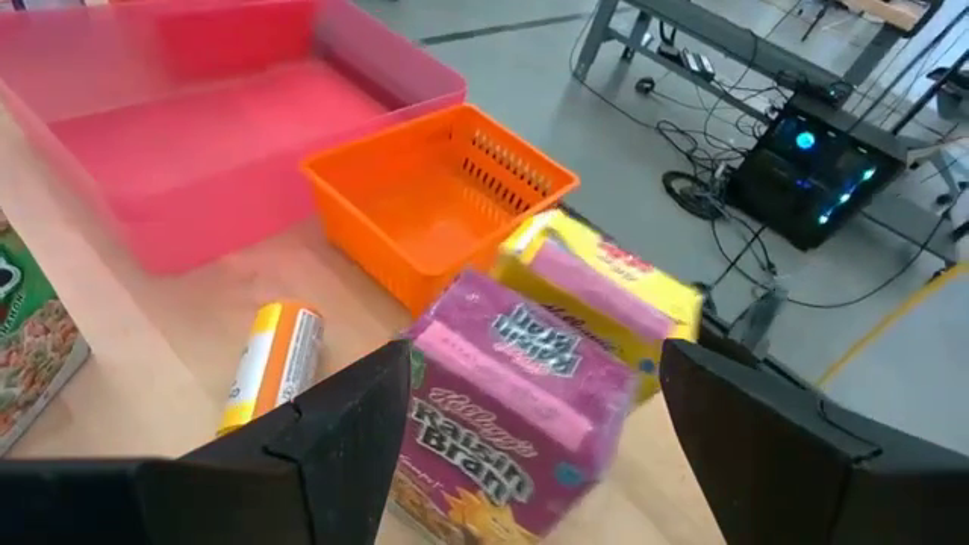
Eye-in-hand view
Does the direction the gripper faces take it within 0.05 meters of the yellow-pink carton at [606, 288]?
yes
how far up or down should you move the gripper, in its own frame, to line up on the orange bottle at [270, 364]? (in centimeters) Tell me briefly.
The gripper should go 5.8 centimeters down.
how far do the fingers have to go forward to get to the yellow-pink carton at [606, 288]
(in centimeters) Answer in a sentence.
Only counting the approach direction, the yellow-pink carton at [606, 288] is forward of the fingertip plane by 6.6 centimeters.
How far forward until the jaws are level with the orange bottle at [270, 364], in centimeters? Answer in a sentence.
Projected onto the approach axis, the distance from the fingertips to the orange bottle at [270, 364] comes to 9.4 centimeters.
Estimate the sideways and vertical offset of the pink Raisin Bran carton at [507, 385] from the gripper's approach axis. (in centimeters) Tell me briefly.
Go 0.4 centimeters to the left and 2.5 centimeters down.
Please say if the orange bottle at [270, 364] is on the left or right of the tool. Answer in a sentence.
The lateral correction needed for the orange bottle at [270, 364] is to the left.
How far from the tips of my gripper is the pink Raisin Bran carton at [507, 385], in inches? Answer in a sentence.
The distance separating the pink Raisin Bran carton at [507, 385] from the fingertips is 1.5 inches.
